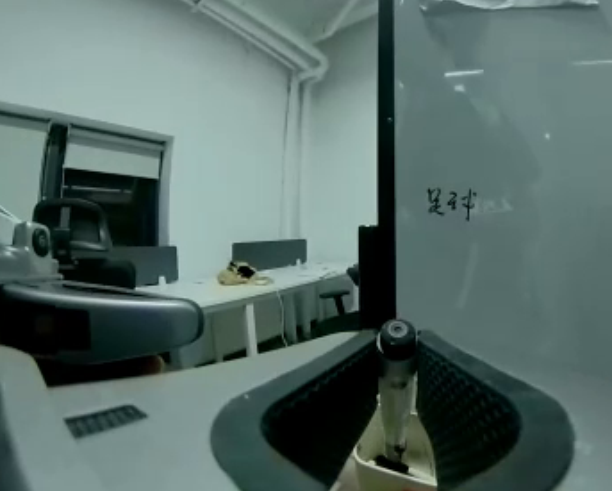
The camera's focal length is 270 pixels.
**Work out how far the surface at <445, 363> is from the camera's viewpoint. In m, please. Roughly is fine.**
Looks like 0.08 meters.

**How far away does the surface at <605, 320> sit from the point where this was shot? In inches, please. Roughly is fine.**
Looks like 5 inches.

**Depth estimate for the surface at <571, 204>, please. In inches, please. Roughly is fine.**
The surface at <571, 204> sits about 6 inches away.

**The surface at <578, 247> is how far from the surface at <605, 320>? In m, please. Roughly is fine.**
0.07 meters

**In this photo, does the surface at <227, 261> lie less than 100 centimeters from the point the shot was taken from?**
No

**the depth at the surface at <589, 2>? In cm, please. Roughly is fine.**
I'd say 10 centimeters.

